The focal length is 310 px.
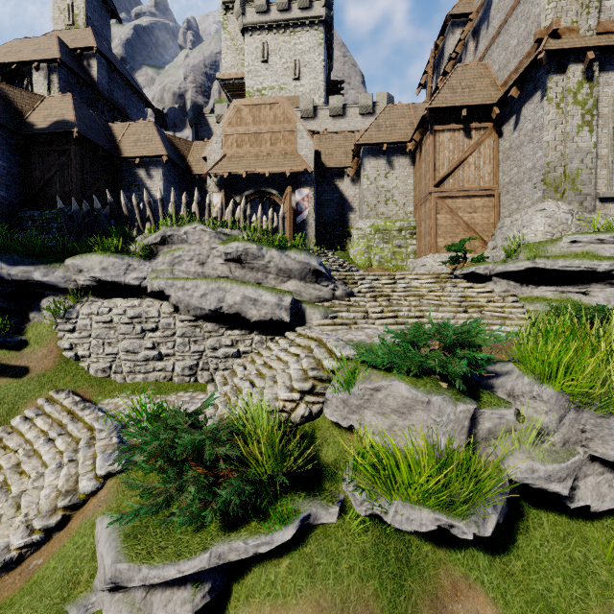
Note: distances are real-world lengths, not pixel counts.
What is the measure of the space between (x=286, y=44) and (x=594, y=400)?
4726 cm

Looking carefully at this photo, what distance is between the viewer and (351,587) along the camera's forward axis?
3.68 meters

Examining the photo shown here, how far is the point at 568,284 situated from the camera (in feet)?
33.1

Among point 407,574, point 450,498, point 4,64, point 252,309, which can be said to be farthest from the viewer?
point 4,64

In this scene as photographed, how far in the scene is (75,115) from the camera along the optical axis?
16312 mm

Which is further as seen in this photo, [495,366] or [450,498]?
[495,366]

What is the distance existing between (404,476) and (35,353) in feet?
38.6

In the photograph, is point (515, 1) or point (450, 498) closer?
point (450, 498)

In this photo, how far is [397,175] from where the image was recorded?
1744 cm

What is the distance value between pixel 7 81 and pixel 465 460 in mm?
30785

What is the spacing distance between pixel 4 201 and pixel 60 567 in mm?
18281

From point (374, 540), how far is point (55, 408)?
29.7ft

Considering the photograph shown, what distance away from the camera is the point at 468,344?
459cm

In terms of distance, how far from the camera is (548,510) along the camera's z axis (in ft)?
15.3

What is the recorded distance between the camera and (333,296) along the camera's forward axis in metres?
11.3

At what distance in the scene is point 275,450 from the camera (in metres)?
4.32

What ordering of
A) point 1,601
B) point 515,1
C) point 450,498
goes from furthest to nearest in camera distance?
point 515,1 → point 1,601 → point 450,498

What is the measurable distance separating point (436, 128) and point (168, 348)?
1492 cm

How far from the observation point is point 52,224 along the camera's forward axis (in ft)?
50.4

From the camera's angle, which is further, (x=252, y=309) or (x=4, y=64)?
(x=4, y=64)

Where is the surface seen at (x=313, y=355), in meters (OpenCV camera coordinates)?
(0.15, 1.15, 7.31)

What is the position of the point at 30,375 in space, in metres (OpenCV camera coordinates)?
(-8.52, 2.11, 9.45)

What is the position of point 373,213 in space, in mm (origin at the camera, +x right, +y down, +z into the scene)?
(3831, -5375, 17641)
